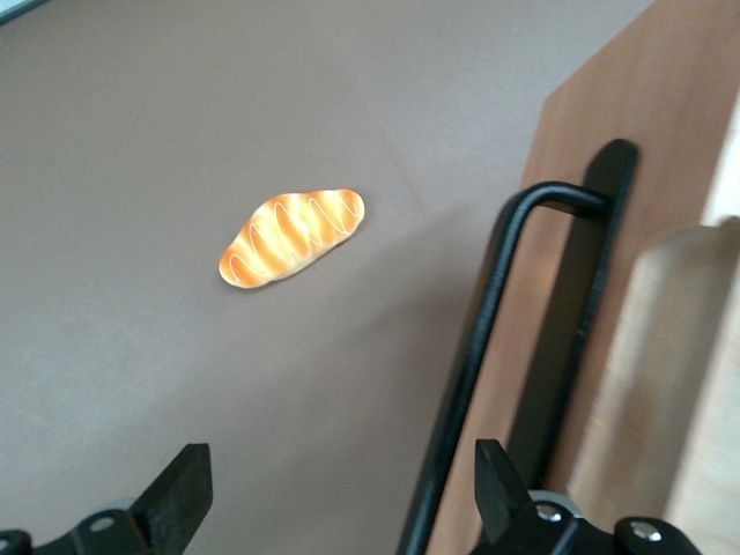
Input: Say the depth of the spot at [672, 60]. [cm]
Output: 15.2 cm
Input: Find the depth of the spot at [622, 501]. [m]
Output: 0.130 m
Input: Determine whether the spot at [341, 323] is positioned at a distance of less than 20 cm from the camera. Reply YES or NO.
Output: NO
